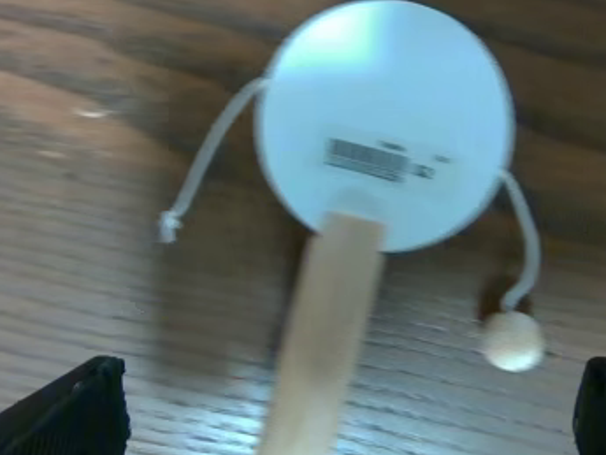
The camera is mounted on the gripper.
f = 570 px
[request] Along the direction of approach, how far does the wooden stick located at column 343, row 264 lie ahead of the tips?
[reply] 0.9 in
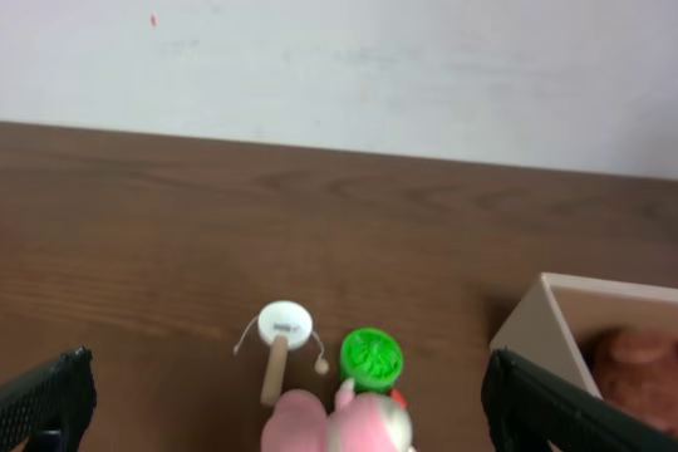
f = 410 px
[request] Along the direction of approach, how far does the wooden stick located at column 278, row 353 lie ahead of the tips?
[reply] 7.6 in
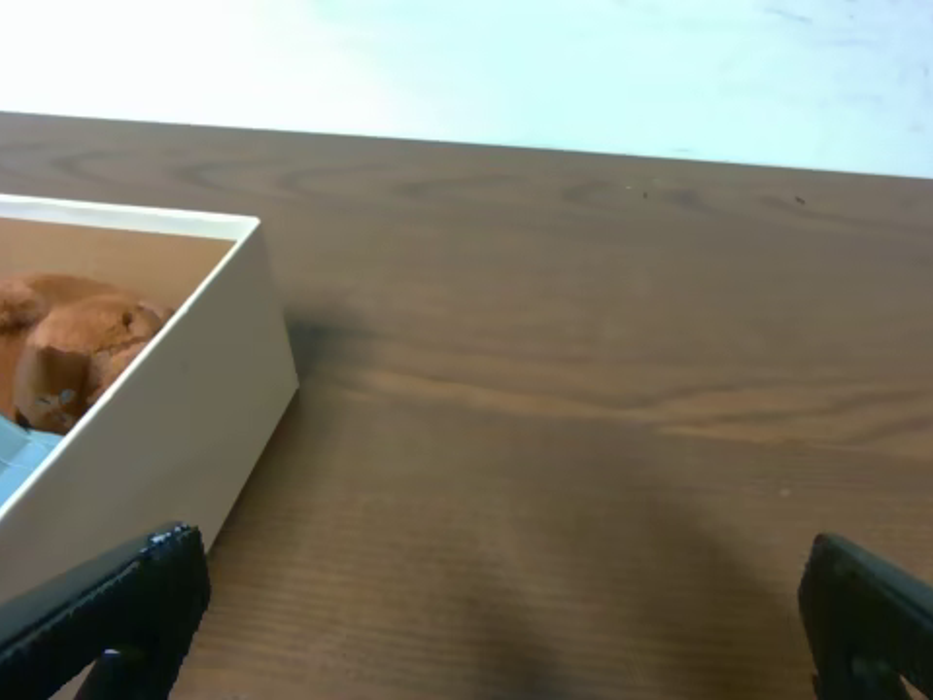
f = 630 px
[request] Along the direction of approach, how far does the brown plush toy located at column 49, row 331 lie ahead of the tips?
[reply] 5.9 in
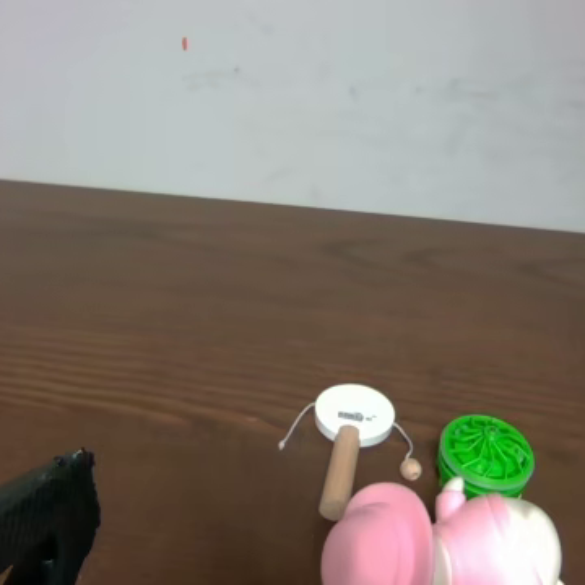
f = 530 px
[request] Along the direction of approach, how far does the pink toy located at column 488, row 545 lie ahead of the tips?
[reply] 3.3 in
